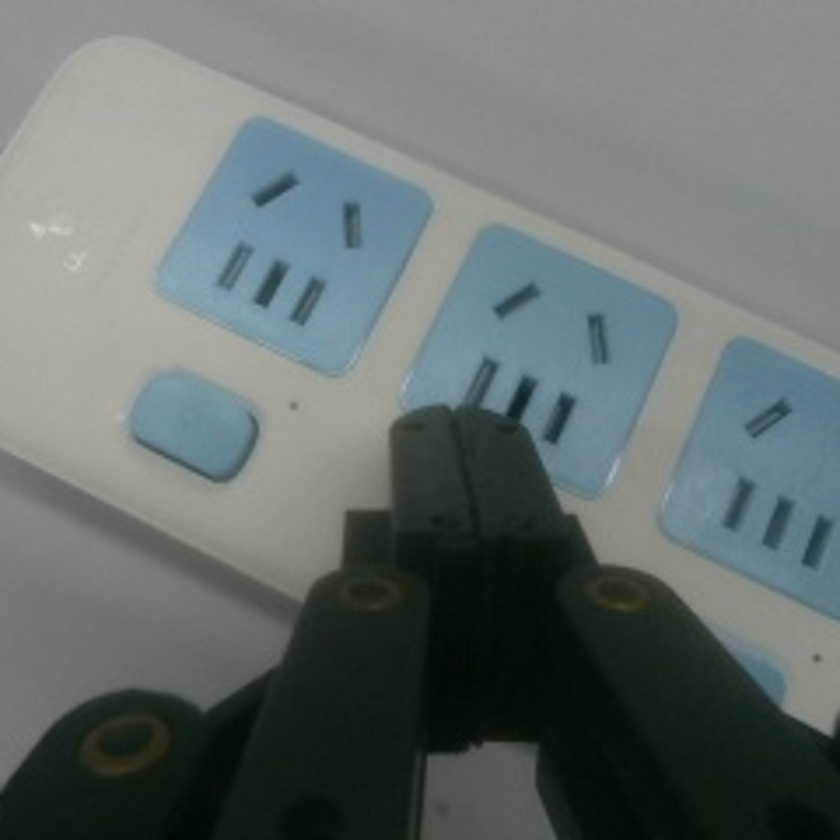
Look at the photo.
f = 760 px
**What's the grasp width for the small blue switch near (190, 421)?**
12 millimetres

